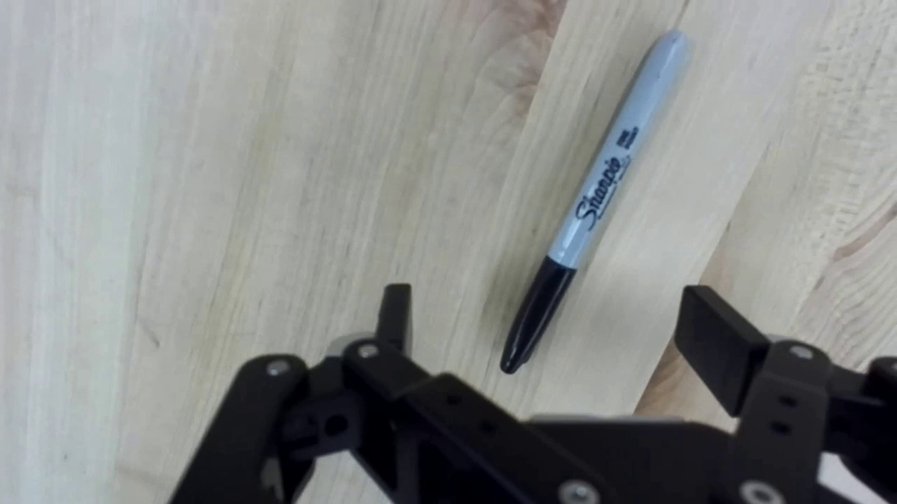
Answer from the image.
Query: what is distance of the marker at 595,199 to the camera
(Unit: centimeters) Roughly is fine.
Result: 18 cm
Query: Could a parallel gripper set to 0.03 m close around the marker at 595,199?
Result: yep
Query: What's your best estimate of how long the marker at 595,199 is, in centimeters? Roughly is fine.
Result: 14 cm
